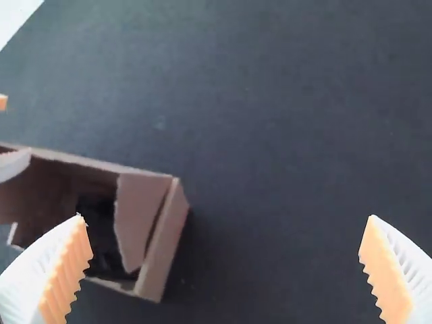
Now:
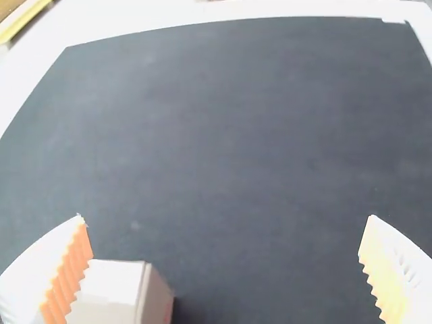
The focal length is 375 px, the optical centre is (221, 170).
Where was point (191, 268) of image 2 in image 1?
[209, 181]
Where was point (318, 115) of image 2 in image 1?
[361, 52]
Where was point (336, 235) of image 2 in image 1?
[358, 181]
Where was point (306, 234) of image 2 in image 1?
[331, 172]
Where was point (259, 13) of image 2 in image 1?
out of view
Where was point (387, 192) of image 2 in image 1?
[414, 151]
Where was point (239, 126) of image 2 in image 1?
[280, 42]
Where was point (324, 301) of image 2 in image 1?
[335, 246]
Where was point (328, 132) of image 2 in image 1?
[368, 73]
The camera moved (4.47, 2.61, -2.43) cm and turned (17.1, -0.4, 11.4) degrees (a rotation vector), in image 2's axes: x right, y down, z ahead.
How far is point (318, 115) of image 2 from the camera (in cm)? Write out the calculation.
Same point in image 1: (361, 52)
Lens distortion: too large to triangulate
Estimated depth ≈ 61.5 cm
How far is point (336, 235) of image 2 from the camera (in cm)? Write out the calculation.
Same point in image 1: (358, 181)
Lens distortion: too large to triangulate
Estimated depth ≈ 45.8 cm
